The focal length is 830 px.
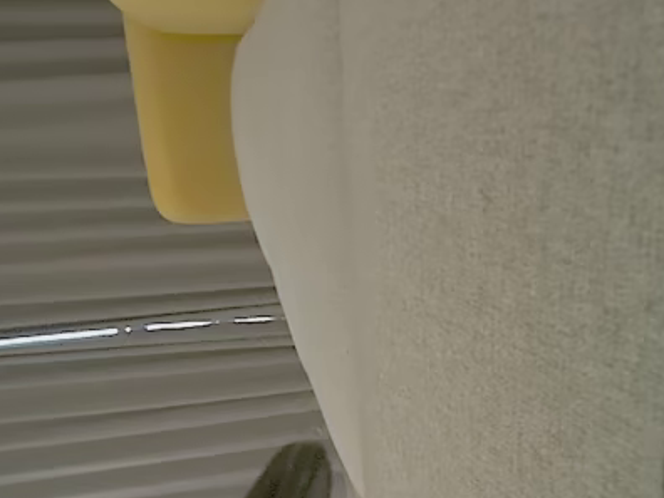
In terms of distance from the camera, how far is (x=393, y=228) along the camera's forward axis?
28.3 cm

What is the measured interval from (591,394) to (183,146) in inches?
110.94

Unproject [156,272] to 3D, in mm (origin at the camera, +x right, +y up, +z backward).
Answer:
(-747, -118, -3835)

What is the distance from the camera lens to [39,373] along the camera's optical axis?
3852mm

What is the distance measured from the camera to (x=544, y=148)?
0.161m

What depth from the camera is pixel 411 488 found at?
288mm

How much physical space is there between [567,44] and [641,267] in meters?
0.045

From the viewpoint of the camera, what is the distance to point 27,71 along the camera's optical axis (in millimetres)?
3672

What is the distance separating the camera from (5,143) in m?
3.701

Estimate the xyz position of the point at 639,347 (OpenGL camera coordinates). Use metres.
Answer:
(0.050, -0.016, -0.130)

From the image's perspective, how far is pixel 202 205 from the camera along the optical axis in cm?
296.1

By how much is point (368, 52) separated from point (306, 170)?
1.421ft

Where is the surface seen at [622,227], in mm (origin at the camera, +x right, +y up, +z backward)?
(48, 4, -134)

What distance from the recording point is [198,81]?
2.841 meters

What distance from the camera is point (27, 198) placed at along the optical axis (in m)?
3.741
